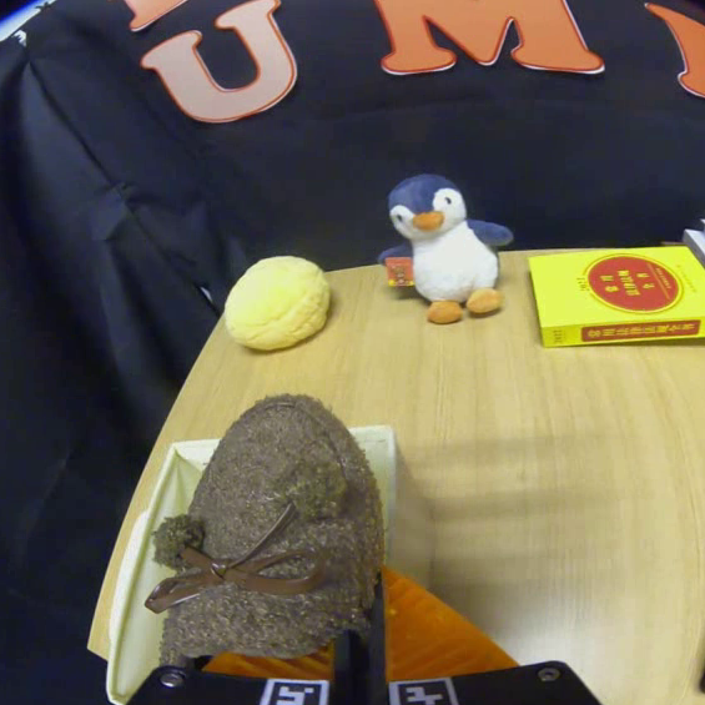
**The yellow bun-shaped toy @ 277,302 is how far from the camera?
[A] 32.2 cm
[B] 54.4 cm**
B

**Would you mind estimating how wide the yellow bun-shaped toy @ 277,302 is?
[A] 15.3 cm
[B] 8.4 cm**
A

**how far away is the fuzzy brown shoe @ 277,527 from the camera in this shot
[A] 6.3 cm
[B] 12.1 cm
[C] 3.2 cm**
B

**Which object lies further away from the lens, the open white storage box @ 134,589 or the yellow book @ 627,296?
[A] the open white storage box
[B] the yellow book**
B

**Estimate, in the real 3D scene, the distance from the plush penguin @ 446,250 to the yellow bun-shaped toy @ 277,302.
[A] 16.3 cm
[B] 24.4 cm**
B

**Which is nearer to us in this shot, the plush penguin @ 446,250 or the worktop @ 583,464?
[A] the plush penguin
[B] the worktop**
B

